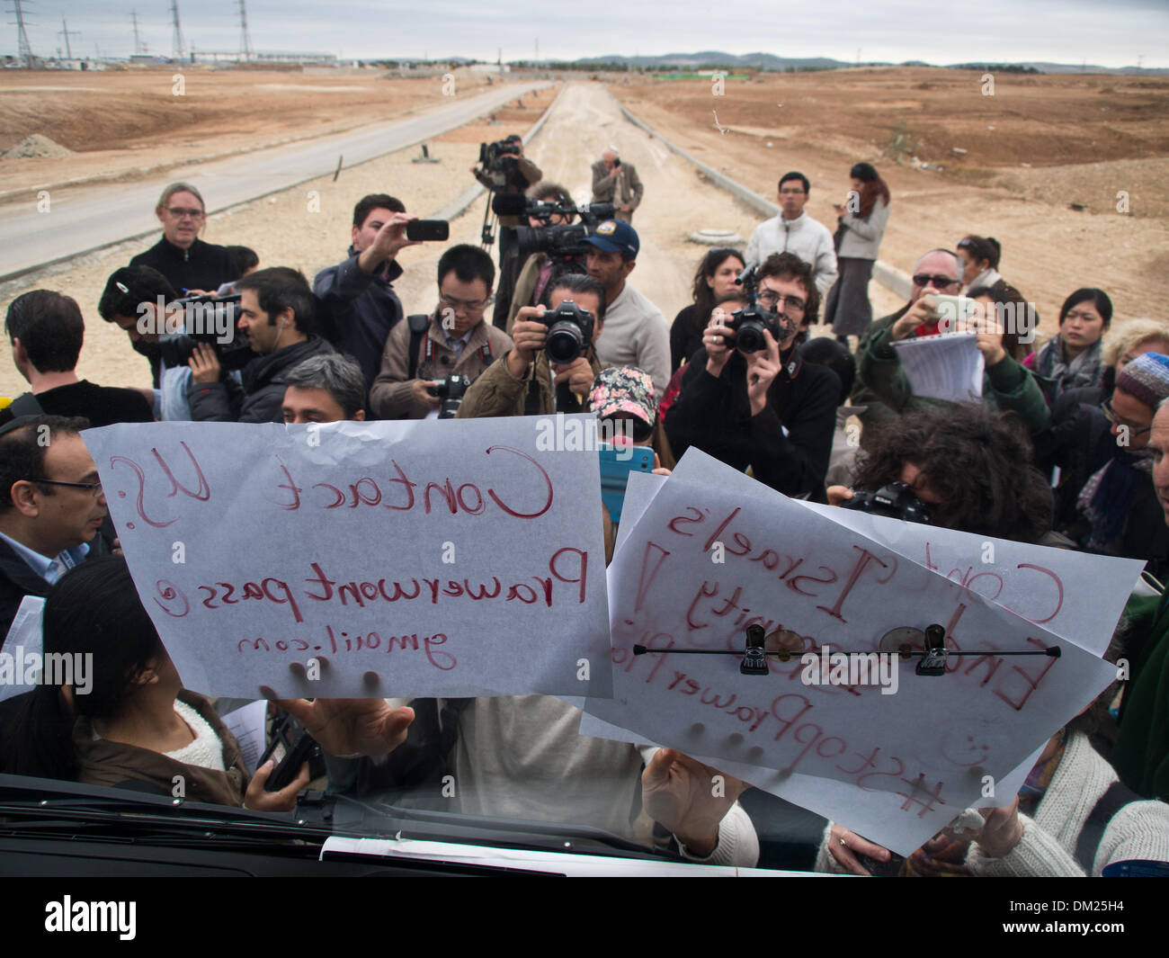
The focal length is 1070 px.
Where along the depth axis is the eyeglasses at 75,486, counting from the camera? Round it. about 2.2 m
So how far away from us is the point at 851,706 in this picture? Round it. about 1.5 m
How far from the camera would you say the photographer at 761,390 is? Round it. about 2.5 m
